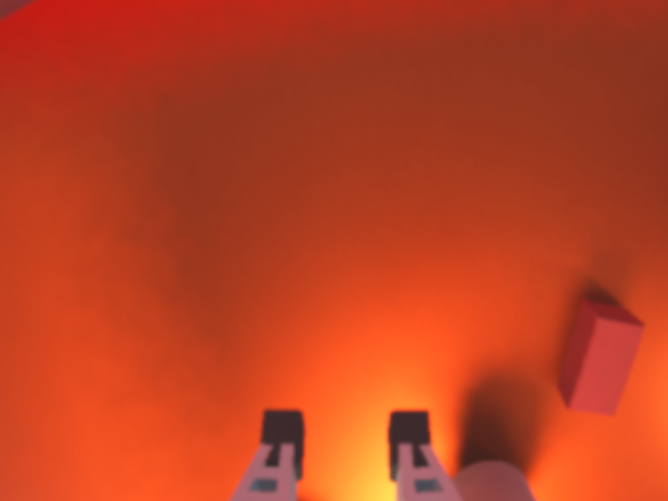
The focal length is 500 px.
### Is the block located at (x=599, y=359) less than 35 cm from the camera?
yep

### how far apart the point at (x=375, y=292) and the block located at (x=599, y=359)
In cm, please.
14.6

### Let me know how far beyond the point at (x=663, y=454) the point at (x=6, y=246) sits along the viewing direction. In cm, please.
7.6

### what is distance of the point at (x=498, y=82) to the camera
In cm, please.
27.7

